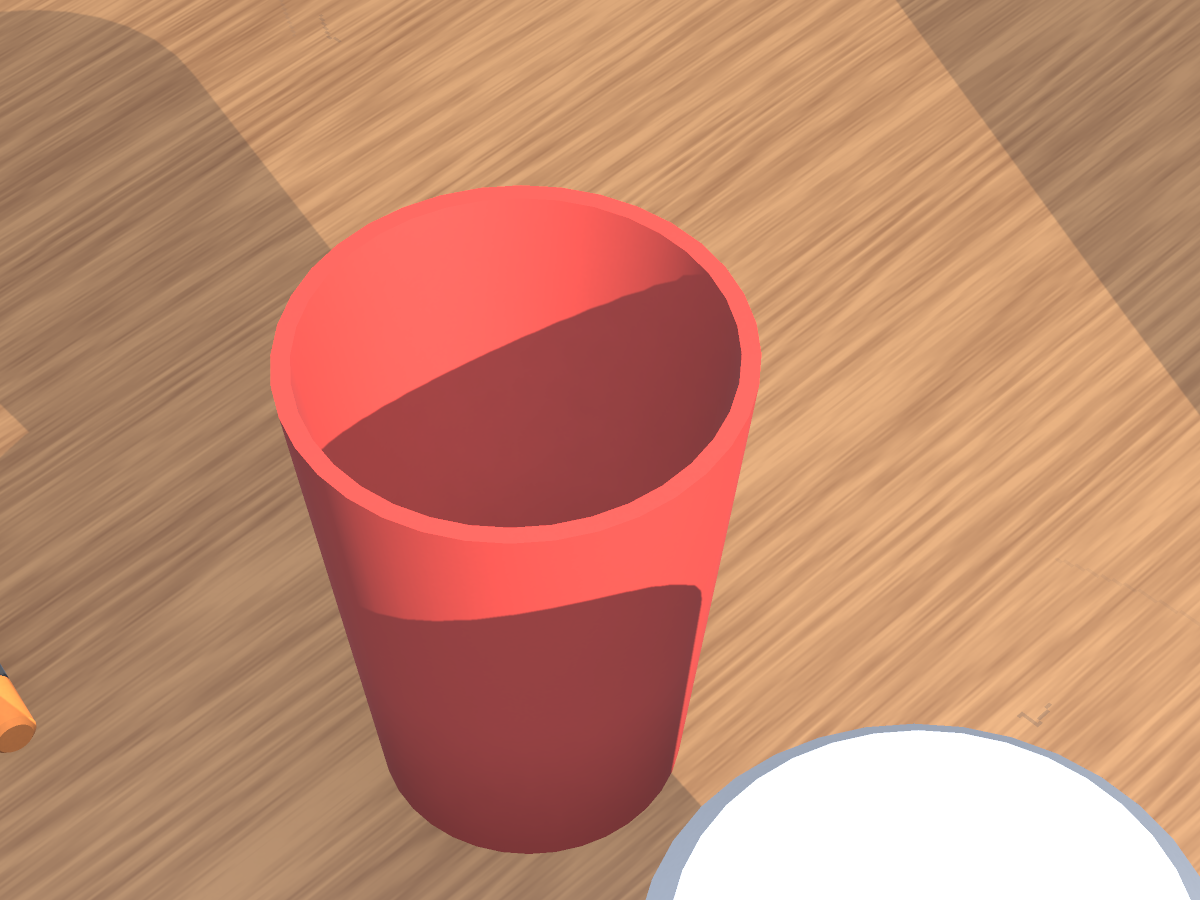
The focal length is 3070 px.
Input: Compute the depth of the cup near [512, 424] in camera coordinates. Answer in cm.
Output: The camera is 52 cm from the cup near [512, 424].
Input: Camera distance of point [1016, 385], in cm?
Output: Maybe 59 cm.
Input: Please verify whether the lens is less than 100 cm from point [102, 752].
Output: yes
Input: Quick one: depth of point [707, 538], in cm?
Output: Estimated at 47 cm.
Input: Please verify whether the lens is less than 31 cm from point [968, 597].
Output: no
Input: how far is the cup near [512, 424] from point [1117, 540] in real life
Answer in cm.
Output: Roughly 12 cm in a straight line.
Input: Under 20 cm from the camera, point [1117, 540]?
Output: no
